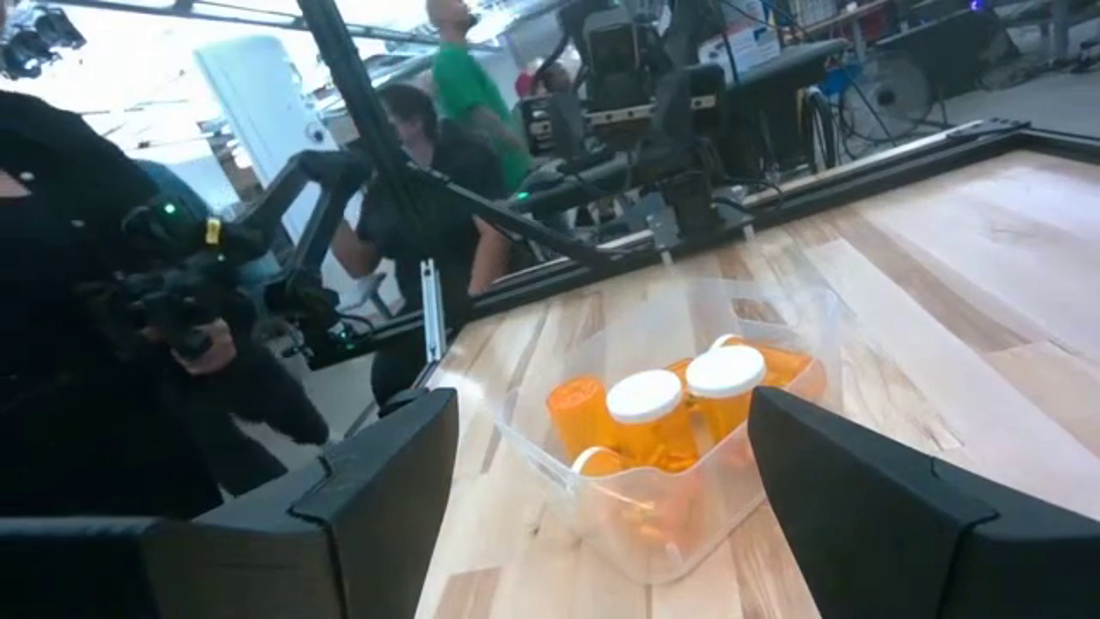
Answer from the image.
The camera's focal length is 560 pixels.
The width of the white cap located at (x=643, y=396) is 43 millimeters.
